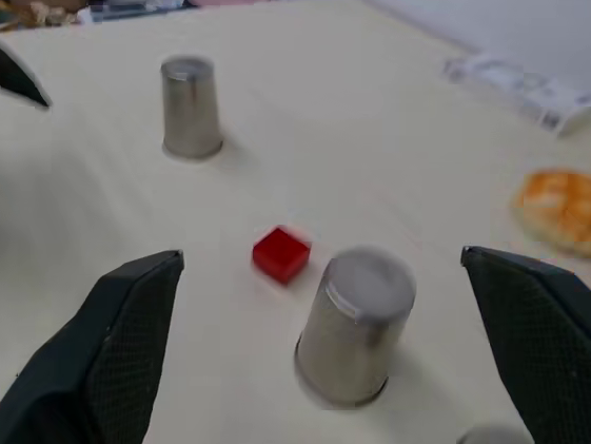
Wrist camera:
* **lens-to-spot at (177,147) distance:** 15.1 in.
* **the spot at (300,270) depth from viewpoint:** 12.2 in.
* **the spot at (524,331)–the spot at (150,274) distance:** 2.9 in.
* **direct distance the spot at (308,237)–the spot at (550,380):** 10.6 in.
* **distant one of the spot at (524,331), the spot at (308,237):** The spot at (308,237).
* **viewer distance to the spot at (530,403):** 3.1 in.
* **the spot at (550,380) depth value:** 2.8 in.
